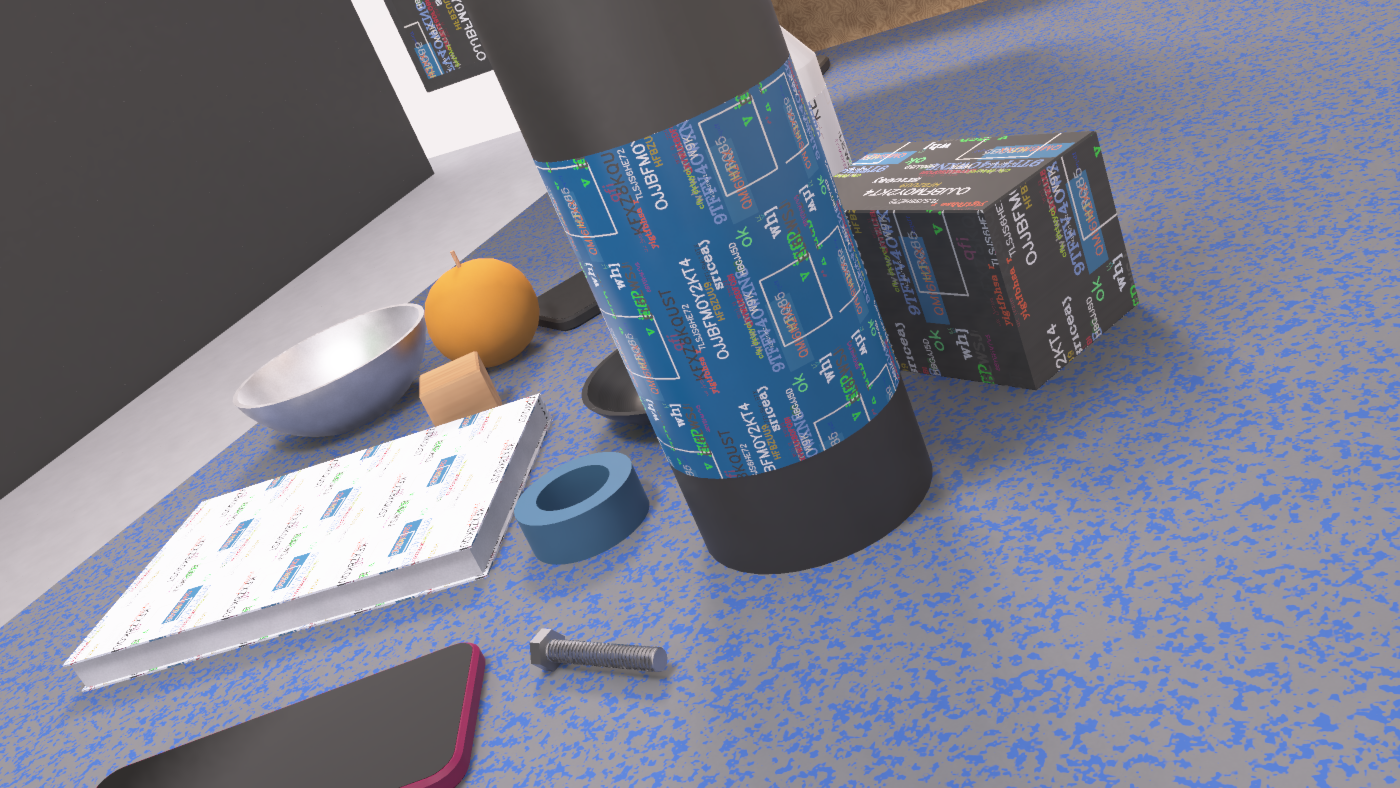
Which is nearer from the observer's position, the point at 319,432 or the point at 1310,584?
the point at 1310,584

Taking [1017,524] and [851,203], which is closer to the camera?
[1017,524]

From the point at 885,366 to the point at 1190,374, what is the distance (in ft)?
0.370

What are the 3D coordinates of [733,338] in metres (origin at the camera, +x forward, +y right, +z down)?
(0.378, 0.010, -0.017)

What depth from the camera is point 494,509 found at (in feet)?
1.720

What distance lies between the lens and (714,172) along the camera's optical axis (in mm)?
358

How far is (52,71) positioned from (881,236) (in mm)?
4304

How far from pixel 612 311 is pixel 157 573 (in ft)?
1.059

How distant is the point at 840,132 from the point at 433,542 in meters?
0.285

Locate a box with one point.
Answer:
[990, 252]

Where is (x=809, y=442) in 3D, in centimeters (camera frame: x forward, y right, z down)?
(39.4, 3.5, 1.6)

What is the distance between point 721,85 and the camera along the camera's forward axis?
352 millimetres

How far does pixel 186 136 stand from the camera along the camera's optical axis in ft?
14.782

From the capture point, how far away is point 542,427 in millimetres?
606

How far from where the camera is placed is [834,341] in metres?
0.389

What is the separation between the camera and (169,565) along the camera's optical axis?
1.942 feet

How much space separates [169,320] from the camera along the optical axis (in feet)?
14.050
